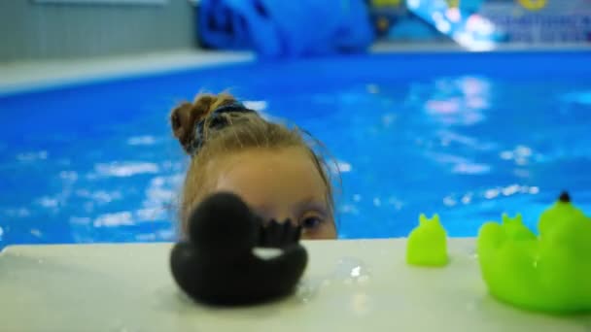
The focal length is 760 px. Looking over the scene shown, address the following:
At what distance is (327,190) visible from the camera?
139 centimetres

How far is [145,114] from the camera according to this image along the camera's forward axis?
4109mm

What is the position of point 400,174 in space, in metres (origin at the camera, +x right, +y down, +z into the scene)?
(0.42, 0.03, 3.08)

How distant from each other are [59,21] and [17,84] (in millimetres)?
2065

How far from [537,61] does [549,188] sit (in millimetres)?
3995

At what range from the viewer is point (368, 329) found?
54cm

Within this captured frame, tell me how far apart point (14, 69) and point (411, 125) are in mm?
2393

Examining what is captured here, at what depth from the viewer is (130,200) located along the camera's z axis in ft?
8.85

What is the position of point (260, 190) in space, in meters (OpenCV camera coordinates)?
(-0.05, 0.04, 1.22)

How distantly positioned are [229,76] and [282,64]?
932mm

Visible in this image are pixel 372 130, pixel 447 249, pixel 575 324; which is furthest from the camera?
pixel 372 130

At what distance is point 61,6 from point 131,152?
279 cm

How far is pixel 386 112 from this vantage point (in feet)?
14.3

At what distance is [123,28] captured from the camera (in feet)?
20.9

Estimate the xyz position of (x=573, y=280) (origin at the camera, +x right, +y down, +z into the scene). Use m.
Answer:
(0.20, 0.08, 0.56)

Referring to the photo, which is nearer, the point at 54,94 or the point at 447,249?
the point at 447,249

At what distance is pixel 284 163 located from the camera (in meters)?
1.30

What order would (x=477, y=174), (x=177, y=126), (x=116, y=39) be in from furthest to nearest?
(x=116, y=39)
(x=477, y=174)
(x=177, y=126)

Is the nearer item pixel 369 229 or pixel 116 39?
pixel 369 229

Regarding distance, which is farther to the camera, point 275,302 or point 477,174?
point 477,174

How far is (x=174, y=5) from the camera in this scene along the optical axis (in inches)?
279

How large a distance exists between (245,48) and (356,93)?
7.47ft

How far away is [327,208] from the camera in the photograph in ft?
4.36
